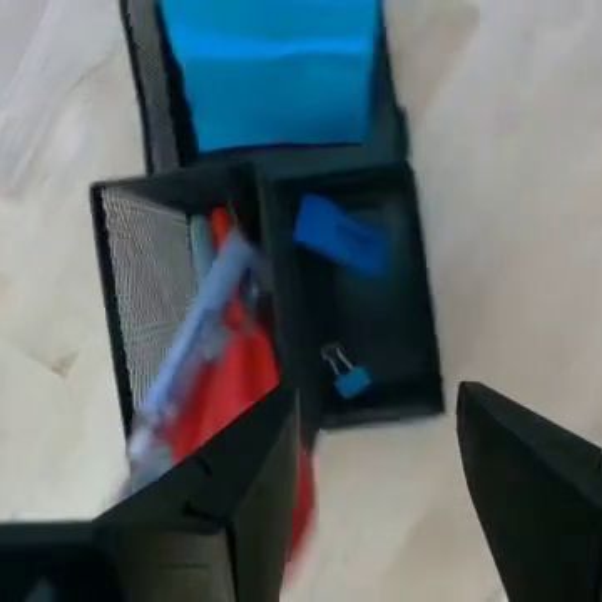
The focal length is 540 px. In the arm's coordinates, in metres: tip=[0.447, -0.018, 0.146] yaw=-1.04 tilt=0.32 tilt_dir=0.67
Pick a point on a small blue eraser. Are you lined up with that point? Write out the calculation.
Small blue eraser: pixel (340, 234)
Where the gripper would land: (361, 337)
Error right in the image ≈ -0.009 m
Error up in the image ≈ 0.047 m
Image right, in the arm's axes = (cos(yaw), sin(yaw)) = (cos(-1.04), sin(-1.04)) = (0.506, -0.862)
Image up, in the arm's axes = (-sin(yaw), cos(yaw)) = (0.862, 0.506)
Move = error right × image right + error up × image up = -0.009 × (0.506, -0.862) + 0.047 × (0.862, 0.506) = (0.036, 0.032) m
Goal = tip + move = (0.447, -0.018) + (0.036, 0.032) = (0.483, 0.014) m
Length of the move = √(0.036² + 0.032²) = 0.048 m
Lined up (within 0.02 m)? 0.048 ≥ 0.02, so no
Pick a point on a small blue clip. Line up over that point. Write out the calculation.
Small blue clip: pixel (346, 372)
Where the gripper would land: (361, 337)
Error right in the image ≈ -0.007 m
Error up in the image ≈ -0.016 m
Image right, in the arm's axes = (cos(yaw), sin(yaw)) = (cos(-1.04), sin(-1.04)) = (0.506, -0.862)
Image up, in the arm's axes = (-sin(yaw), cos(yaw)) = (0.862, 0.506)
Move = error right × image right + error up × image up = -0.007 × (0.506, -0.862) + (-0.016) × (0.862, 0.506) = (-0.017, -0.002) m
Goal = tip + move = (0.447, -0.018) + (-0.017, -0.002) = (0.430, -0.020) m
Length of the move = √((-0.017)² + (-0.002)²) = 0.017 m
Lined up before moving (within 0.02 m)? 0.017 < 0.02, so yes
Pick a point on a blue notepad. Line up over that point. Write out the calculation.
Blue notepad: pixel (270, 67)
Where the gripper would land: (361, 337)
Error right in the image ≈ -0.034 m
Error up in the image ≈ 0.107 m
Image right, in the arm's axes = (cos(yaw), sin(yaw)) = (cos(-1.04), sin(-1.04)) = (0.506, -0.862)
Image up, in the arm's axes = (-sin(yaw), cos(yaw)) = (0.862, 0.506)
Move = error right × image right + error up × image up = -0.034 × (0.506, -0.862) + 0.107 × (0.862, 0.506) = (0.075, 0.083) m
Goal = tip + move = (0.447, -0.018) + (0.075, 0.083) = (0.522, 0.065) m
Length of the move = √(0.075² + 0.083²) = 0.112 m
Lined up before moving (within 0.02 m)? 0.112 ≥ 0.02, so no
